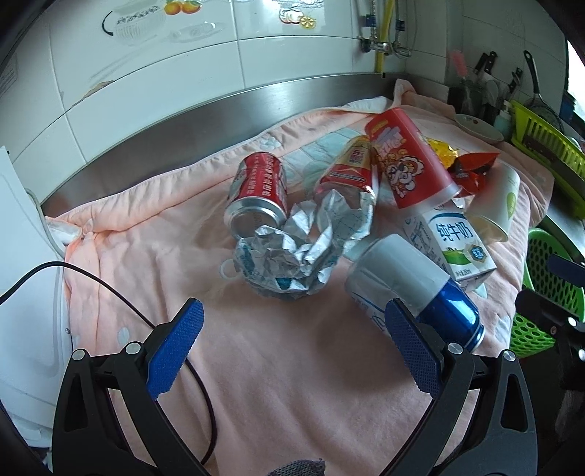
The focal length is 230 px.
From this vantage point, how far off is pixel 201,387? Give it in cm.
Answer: It's 14.4 centimetres away.
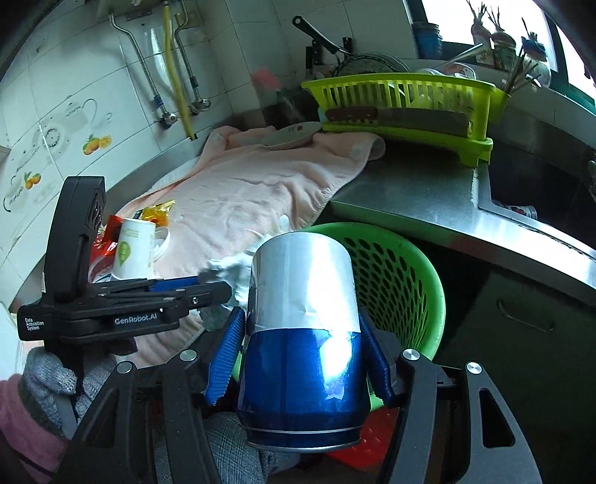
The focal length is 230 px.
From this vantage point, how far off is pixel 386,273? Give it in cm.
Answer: It's 33.0 centimetres away.
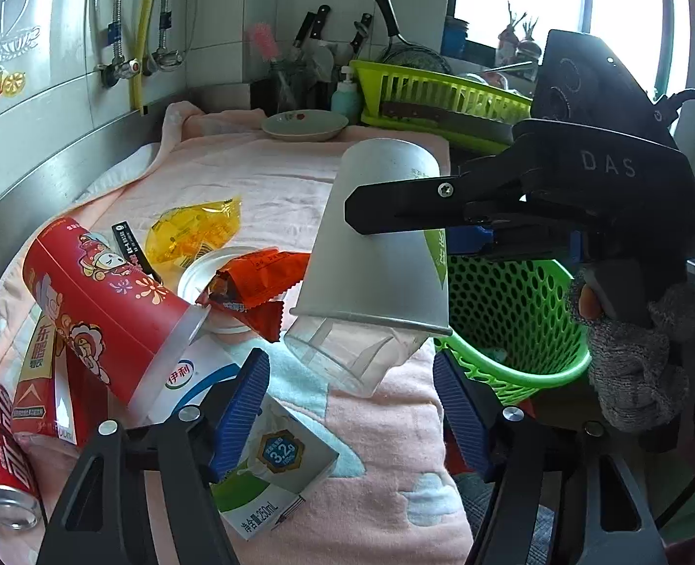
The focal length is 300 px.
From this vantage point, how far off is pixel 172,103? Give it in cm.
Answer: It's 47.9 centimetres away.
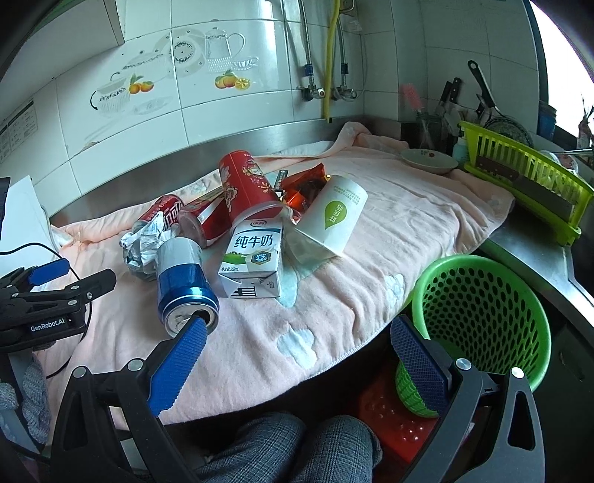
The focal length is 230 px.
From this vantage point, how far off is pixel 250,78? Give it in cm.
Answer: It's 48.2 centimetres away.
